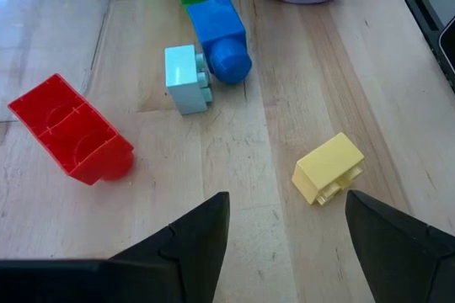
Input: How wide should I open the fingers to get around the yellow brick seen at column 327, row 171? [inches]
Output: 1.0 in.
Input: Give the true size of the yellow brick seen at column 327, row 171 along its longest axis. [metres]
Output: 0.040 m.
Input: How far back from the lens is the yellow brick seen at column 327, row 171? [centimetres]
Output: 14.0 cm.
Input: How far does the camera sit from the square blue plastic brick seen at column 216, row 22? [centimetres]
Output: 18.5 cm.
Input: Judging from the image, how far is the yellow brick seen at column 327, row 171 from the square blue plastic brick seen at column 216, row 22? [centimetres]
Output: 12.7 cm.
